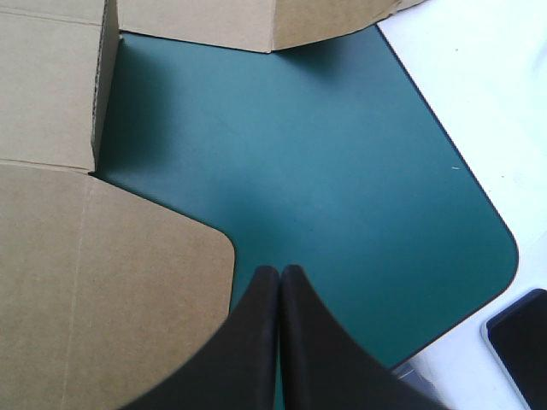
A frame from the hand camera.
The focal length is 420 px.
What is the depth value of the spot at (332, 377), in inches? It's 3in away.
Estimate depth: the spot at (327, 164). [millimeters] The camera is 286mm from the spot at (327, 164).
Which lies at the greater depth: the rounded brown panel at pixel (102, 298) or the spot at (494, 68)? The spot at (494, 68), by depth.
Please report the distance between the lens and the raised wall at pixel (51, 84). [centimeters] That's 28cm.
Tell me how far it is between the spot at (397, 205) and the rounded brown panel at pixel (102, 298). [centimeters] I get 20cm.
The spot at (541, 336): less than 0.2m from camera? No
